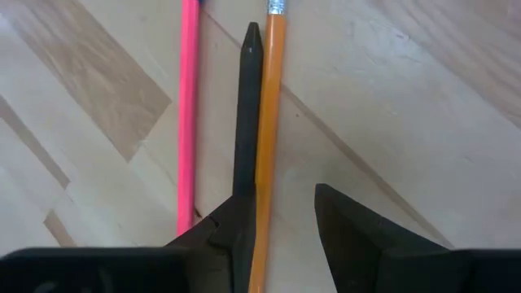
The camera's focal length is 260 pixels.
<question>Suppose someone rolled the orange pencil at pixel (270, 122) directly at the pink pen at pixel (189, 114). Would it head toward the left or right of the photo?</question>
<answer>left</answer>
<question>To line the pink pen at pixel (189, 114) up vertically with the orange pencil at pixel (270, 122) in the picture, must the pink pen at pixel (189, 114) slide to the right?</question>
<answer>yes</answer>
